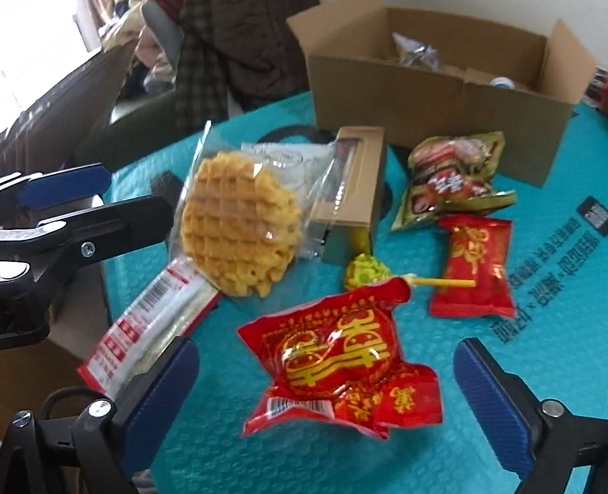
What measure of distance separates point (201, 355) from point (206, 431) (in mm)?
49

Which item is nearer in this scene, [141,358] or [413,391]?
[413,391]

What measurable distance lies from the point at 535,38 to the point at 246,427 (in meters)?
0.495

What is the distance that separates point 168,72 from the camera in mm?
1220

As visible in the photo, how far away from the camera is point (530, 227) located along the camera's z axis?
0.202 metres

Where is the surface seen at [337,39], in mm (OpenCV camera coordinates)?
(31, -218, 287)

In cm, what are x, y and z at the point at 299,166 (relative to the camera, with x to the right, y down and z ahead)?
(-0.4, -5.9, 23.2)

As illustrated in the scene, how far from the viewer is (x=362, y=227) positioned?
0.178 metres

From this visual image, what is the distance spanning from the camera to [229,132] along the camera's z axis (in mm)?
335

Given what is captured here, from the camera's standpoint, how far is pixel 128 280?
233mm

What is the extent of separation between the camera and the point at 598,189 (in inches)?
8.22

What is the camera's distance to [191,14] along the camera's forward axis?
0.574m

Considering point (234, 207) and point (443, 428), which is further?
point (234, 207)

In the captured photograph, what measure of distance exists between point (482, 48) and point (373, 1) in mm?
162

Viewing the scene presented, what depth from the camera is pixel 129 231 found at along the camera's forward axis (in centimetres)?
10.0

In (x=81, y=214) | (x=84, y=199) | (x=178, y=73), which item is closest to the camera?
(x=81, y=214)

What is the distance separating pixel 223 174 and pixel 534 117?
22.3cm

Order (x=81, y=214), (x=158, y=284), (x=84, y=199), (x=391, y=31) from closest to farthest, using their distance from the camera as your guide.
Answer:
(x=81, y=214) → (x=84, y=199) → (x=158, y=284) → (x=391, y=31)

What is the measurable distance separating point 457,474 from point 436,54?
0.400m

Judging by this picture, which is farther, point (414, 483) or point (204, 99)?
point (204, 99)

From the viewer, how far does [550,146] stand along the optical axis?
0.190 metres

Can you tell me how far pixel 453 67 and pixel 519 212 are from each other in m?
0.285

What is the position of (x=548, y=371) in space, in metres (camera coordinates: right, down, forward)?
(0.143, 0.075, 0.140)
